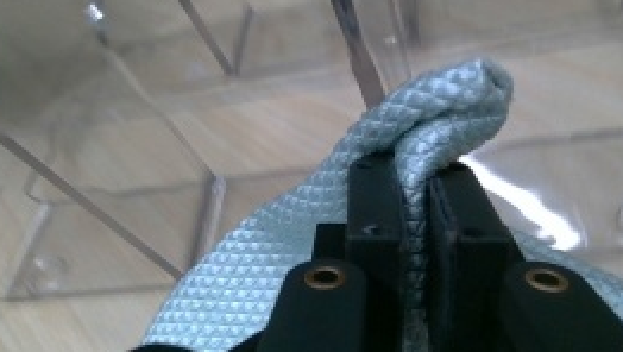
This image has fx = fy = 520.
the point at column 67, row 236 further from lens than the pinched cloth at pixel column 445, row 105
Yes.
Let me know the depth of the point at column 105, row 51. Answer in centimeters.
Estimated at 28.8 centimeters.
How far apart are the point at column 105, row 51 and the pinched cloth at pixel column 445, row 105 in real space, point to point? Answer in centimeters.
Roughly 24.3 centimeters in a straight line.
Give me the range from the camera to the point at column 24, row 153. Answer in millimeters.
Depth: 252 millimeters.
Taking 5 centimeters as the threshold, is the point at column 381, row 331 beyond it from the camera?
Yes.
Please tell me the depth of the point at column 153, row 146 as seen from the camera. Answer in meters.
Close to 0.227 meters.
